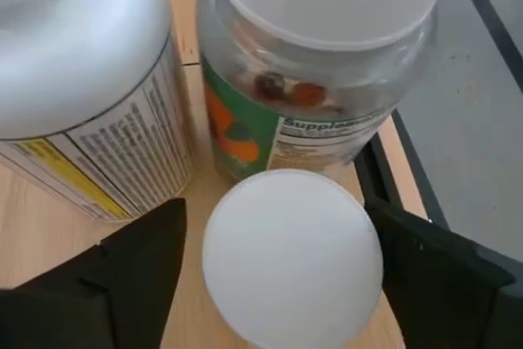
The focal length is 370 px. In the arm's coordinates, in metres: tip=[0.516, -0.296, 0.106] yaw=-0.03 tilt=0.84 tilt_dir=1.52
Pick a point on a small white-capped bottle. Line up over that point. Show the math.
Small white-capped bottle: at (293, 254)
Spot straight below the gripper: (281, 210)
Offset right in the picture ≈ 0.000 m
Offset up in the picture ≈ -0.016 m
Picture right, in the arm's axes = (cos(yaw), sin(yaw)) = (cos(-0.03), sin(-0.03)) = (1.000, -0.030)
Picture up, in the arm's axes = (-sin(yaw), cos(yaw)) = (0.030, 1.000)
Move = offset right × picture right + offset up × picture up = 0.000 × (1.000, -0.030) + (-0.016) × (0.030, 1.000) = (0.000, -0.016) m
Target = tip + move = (0.516, -0.296) + (0.000, -0.016) = (0.516, -0.312) m
Length of the move = √(0.000² + (-0.016)²) = 0.016 m
Lined up to begin with (within 0.02 m)? 0.016 < 0.02, so yes
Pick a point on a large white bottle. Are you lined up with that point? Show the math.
Large white bottle: at (57, 79)
Spot straight below the gripper: (281, 210)
Offset right in the picture ≈ -0.049 m
Offset up in the picture ≈ 0.011 m
Picture right, in the arm's axes = (cos(yaw), sin(yaw)) = (cos(-0.03), sin(-0.03)) = (1.000, -0.030)
Picture up, in the arm's axes = (-sin(yaw), cos(yaw)) = (0.030, 1.000)
Move = offset right × picture right + offset up × picture up = -0.049 × (1.000, -0.030) + 0.011 × (0.030, 1.000) = (-0.049, 0.012) m
Target = tip + move = (0.516, -0.296) + (-0.049, 0.012) = (0.467, -0.284) m
Length of the move = √((-0.049)² + 0.012²) = 0.050 m
Lined up (within 0.02 m)? 0.050 ≥ 0.02, so no
